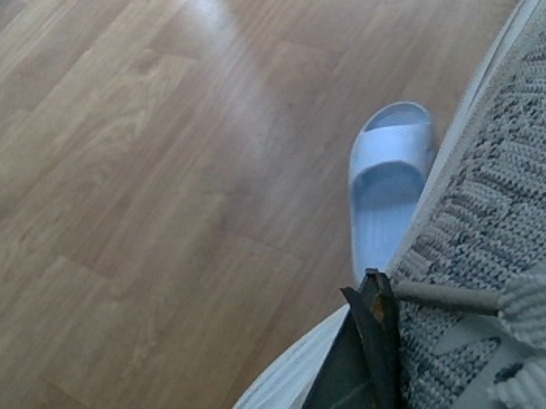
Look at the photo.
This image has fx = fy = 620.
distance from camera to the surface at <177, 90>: 41 inches
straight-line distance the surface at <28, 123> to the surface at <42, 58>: 7 inches
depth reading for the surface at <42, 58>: 49 inches
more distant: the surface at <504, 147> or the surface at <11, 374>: the surface at <11, 374>
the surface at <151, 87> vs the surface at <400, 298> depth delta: 39 inches
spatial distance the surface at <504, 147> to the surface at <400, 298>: 1 inch
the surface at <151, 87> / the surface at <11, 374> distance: 19 inches
